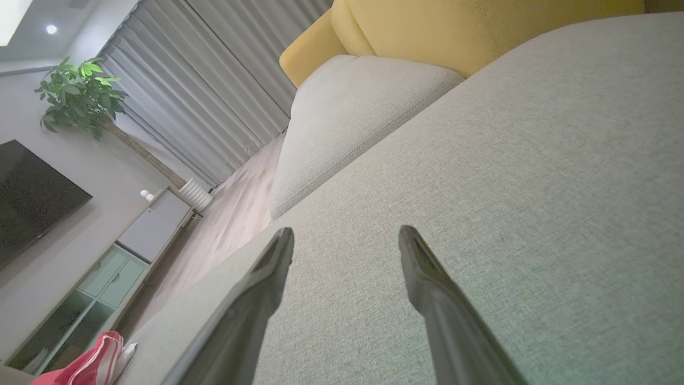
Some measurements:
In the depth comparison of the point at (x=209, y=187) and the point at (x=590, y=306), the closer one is the point at (x=590, y=306).
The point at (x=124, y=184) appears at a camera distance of 2.75 m.
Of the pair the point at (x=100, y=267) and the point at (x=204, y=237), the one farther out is the point at (x=204, y=237).
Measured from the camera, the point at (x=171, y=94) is 3.32 m away.
